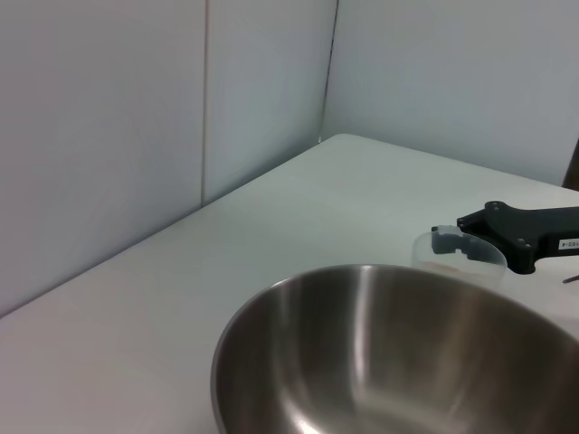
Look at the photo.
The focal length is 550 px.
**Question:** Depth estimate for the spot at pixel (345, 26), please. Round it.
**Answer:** 89 cm

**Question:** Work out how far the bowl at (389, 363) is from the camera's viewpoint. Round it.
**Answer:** 39 cm

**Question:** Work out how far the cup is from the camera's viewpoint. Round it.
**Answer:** 45 cm

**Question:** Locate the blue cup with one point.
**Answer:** Not in view

